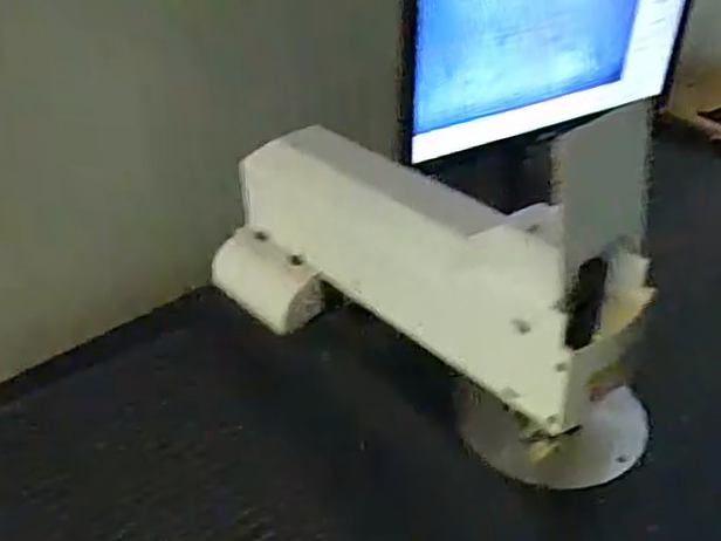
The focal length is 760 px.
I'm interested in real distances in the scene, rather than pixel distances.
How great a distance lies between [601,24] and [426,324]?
0.53 meters

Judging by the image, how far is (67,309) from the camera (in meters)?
1.11

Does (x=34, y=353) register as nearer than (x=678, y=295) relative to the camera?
Yes

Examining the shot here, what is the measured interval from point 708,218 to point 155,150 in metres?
0.94

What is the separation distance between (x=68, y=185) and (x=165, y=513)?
583 mm

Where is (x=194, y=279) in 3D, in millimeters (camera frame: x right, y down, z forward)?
(-251, 13, 1148)

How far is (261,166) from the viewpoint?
889mm

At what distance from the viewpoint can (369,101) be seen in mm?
1256

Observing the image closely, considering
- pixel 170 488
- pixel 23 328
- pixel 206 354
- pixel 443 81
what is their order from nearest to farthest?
pixel 170 488, pixel 206 354, pixel 443 81, pixel 23 328

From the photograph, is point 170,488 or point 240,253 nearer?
point 170,488

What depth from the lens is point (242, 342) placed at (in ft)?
2.77

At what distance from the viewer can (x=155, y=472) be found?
0.69 metres

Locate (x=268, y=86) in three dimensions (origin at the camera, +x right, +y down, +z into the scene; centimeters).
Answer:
(-14.0, -28.2, 115.7)

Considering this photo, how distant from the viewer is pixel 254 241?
3.055 ft

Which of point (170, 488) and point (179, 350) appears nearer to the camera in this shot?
point (170, 488)

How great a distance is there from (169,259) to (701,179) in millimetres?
902

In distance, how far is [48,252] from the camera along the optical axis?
1.07 m

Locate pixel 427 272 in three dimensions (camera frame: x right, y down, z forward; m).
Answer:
(0.064, 0.002, 0.724)

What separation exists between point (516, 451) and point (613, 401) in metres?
0.11

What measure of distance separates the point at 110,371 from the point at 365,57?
0.68 meters

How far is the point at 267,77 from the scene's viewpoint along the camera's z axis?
3.785 ft

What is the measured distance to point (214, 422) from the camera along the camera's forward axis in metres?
0.75

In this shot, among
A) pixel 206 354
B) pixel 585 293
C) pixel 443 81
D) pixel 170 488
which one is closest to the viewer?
pixel 585 293
